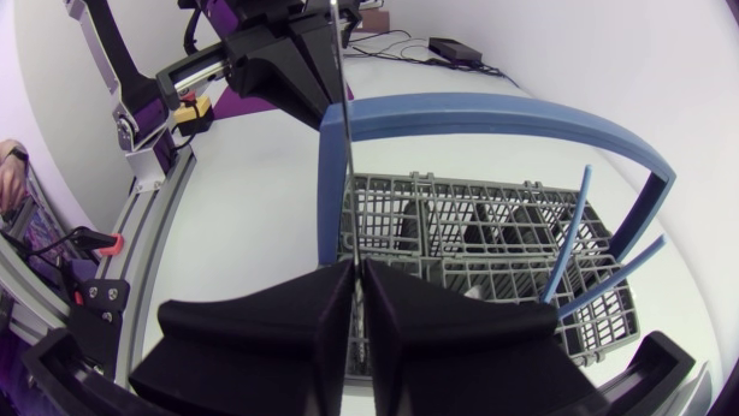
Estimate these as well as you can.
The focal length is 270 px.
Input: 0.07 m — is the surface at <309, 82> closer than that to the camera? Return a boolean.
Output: False
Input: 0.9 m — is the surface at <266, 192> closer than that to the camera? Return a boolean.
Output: True
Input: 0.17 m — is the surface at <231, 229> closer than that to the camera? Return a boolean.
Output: False
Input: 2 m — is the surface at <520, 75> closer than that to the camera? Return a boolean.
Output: True
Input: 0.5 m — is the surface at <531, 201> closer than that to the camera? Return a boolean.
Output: True
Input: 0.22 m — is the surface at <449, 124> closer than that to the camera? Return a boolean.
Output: True
